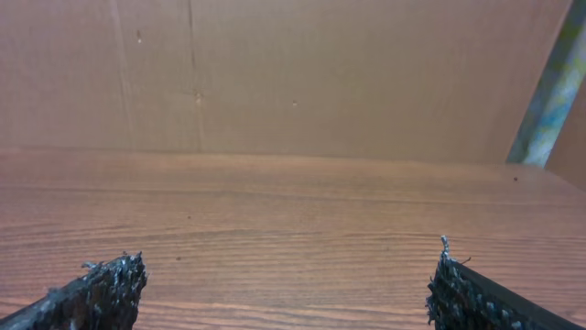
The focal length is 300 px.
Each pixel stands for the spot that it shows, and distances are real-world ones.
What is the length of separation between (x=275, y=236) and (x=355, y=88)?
34.2cm

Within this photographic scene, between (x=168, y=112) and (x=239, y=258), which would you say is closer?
(x=239, y=258)

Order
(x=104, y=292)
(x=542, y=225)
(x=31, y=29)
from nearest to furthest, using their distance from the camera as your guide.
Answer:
1. (x=104, y=292)
2. (x=542, y=225)
3. (x=31, y=29)

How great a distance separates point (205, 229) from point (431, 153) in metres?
0.495

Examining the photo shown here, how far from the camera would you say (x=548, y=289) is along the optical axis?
1.073 feet

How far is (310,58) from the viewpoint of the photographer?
1.832 ft

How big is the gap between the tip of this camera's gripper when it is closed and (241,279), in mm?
255

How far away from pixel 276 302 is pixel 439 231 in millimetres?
255

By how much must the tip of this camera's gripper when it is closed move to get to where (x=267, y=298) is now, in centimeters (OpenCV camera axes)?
(-2.3, 10.4, 21.0)

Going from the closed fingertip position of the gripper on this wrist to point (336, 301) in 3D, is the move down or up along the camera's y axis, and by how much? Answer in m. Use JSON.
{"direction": "down", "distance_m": 0.107}

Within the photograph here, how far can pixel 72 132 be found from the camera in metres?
0.621

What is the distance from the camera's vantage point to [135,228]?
15.70 inches

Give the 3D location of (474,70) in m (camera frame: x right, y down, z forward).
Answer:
(0.355, -0.179, 0.566)

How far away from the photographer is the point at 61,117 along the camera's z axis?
60.8 centimetres

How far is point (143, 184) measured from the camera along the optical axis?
19.83 inches

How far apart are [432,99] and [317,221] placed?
36.2cm

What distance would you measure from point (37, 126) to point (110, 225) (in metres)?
0.390

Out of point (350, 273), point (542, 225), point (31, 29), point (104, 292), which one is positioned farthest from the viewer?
point (31, 29)

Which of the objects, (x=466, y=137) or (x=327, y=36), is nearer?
(x=327, y=36)

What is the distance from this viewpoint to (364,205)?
0.469m

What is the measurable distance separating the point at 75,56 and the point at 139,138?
0.188 metres

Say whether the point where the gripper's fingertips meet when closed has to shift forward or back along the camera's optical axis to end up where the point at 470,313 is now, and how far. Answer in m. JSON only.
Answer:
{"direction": "back", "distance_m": 0.017}

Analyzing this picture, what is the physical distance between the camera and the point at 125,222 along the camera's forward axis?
0.411 metres

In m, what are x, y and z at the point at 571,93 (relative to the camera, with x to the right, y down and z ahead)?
(0.558, -0.137, 0.584)

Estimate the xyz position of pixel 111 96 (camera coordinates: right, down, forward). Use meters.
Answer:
(-0.358, -0.133, 0.590)

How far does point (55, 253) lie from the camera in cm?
35.2

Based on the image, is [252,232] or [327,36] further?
[327,36]
